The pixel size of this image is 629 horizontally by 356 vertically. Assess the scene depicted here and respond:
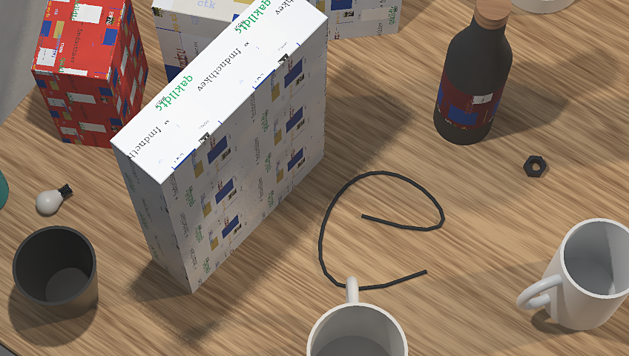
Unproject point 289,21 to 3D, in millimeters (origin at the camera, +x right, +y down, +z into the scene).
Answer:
(-20, -124, 995)

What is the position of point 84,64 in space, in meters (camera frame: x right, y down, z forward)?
(-0.204, -0.101, 1.117)

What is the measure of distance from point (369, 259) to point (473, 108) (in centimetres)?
17.8

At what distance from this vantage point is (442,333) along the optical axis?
3.917 feet

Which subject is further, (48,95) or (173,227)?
(48,95)

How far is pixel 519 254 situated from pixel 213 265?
0.974ft

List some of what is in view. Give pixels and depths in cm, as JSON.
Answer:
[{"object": "mug", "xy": [356, 330], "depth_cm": 117.0}]

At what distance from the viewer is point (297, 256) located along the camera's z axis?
122.2 centimetres

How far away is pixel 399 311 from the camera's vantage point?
120.2 cm

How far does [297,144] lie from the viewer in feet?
3.796

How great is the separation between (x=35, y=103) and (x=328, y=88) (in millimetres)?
299

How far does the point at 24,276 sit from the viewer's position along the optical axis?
114.9 cm

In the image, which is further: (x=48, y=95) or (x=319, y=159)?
(x=319, y=159)

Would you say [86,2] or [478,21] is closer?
[478,21]

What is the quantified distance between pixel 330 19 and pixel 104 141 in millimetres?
257

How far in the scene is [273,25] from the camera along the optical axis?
0.993 m

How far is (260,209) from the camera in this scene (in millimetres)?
1203

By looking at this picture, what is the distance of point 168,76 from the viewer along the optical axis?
4.072ft
